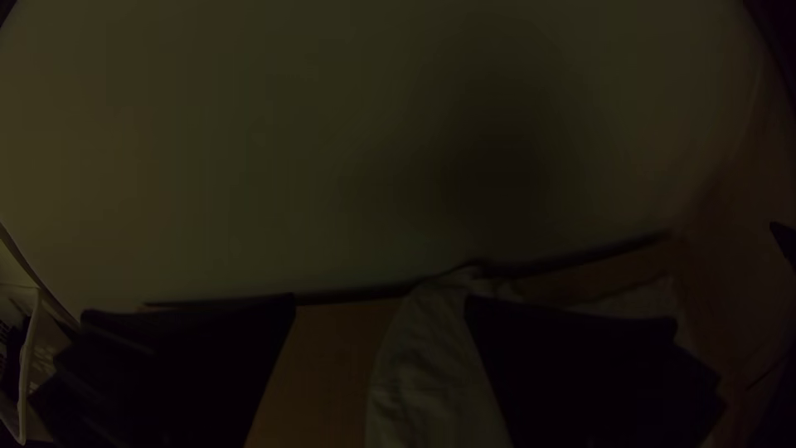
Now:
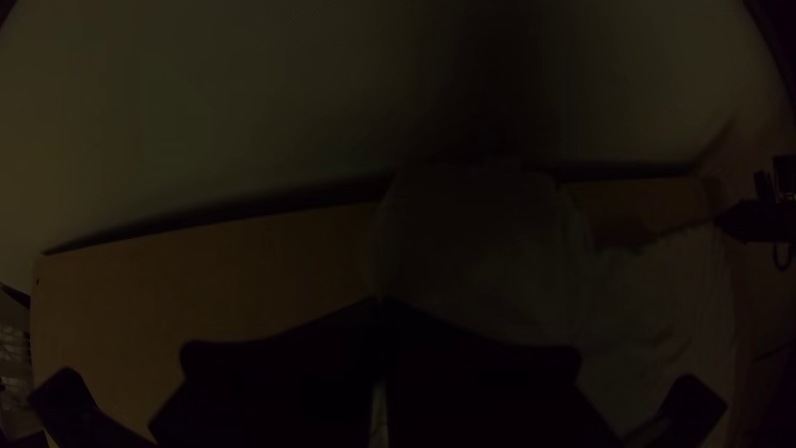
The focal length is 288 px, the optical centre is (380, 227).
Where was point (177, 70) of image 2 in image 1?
[315, 231]
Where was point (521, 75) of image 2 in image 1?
[476, 230]
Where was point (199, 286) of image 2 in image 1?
[304, 338]
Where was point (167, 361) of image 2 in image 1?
[279, 379]
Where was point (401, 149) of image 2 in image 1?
[416, 271]
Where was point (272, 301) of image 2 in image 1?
[350, 346]
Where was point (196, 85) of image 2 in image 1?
[323, 239]
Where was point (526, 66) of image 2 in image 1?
[478, 226]
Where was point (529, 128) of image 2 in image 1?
[486, 253]
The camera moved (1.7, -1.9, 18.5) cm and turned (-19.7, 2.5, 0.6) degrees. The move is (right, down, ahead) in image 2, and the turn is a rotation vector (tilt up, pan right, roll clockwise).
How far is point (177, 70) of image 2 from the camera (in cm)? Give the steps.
In image 1: (315, 231)
Lens distortion: too large to triangulate
Depth by eye ≈ 9.8 cm
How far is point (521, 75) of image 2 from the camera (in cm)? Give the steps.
In image 1: (476, 230)
Lens distortion: too large to triangulate
Depth by eye ≈ 14.3 cm
